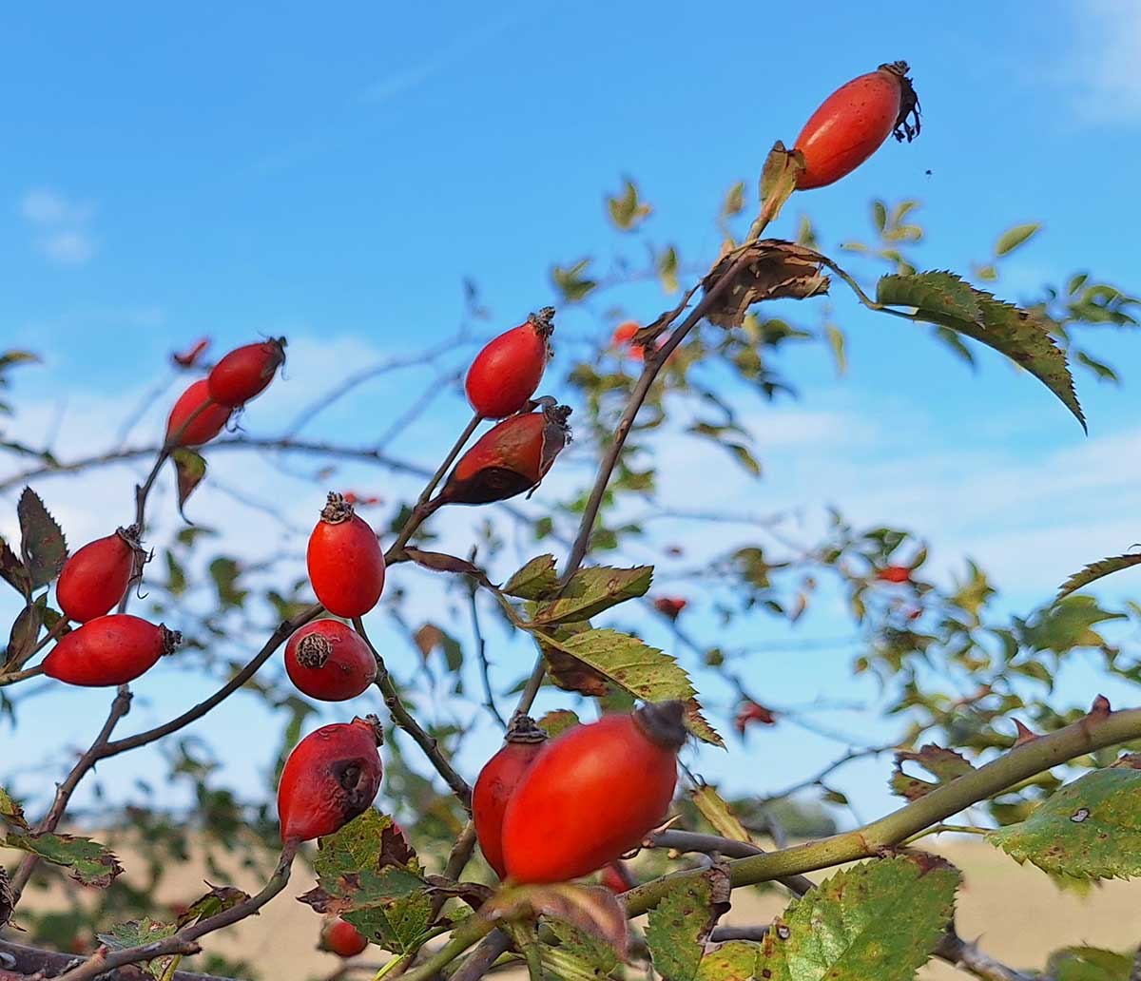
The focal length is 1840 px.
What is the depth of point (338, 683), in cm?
20.9
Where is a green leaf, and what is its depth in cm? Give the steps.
Location: (986, 326)
Endpoints: (885, 276), (1084, 417)
Apparent size = sqrt((1084 - 885)^2 + (417 - 276)^2) = 244 px
Physical size ≈ 2.9 cm
Depth = focal length * physical size / apparent size = 1840 * 2.9 / 244 = 21.9 cm
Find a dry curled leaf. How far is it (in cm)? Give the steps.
Location: (763, 278)
Endpoints: (706, 295), (821, 259)
Apparent size = sqrt((821 - 706)^2 + (295 - 259)^2) = 121 px
Physical size ≈ 1.5 cm
Depth = focal length * physical size / apparent size = 1840 * 1.5 / 121 = 22.8 cm
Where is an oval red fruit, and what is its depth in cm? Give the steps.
Location: (592, 795)
Endpoints: (508, 873), (681, 713)
Apparent size = sqrt((681 - 508)^2 + (873 - 713)^2) = 236 px
Physical size ≈ 2.2 cm
Depth = focal length * physical size / apparent size = 1840 * 2.2 / 236 = 17.2 cm
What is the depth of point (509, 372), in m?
0.230
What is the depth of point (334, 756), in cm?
19.8
